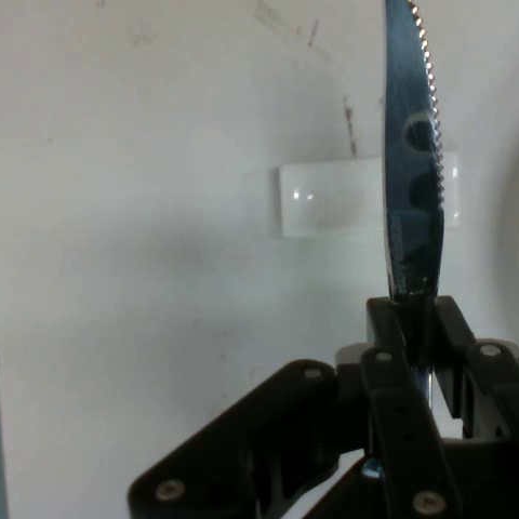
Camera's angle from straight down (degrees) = 15
